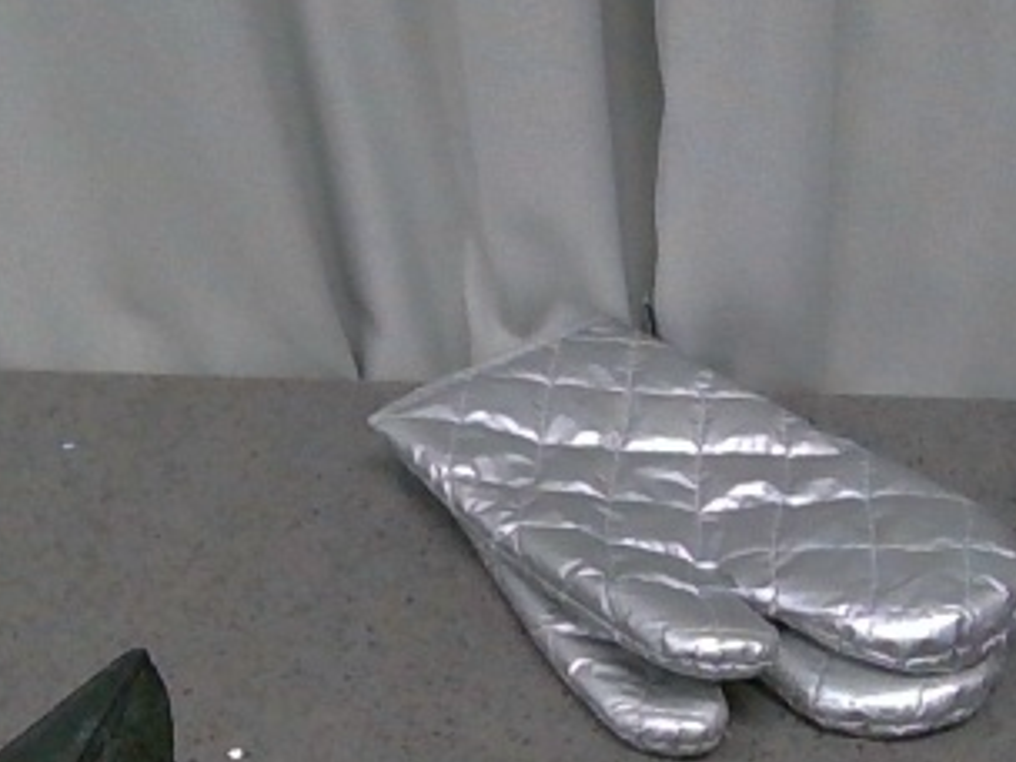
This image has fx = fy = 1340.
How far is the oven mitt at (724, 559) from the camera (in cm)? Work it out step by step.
Real size ≈ 27.8 cm
Edges: (407, 397), (984, 693)
Apparent size = √((984 - 407)² + (693 - 397)²) = 648 px
Depth = focal length × real size / apparent size = 1340 × 27.8 / 648 = 57.5 cm
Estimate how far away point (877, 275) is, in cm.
66.2
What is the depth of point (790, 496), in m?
0.55
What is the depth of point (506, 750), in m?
0.48
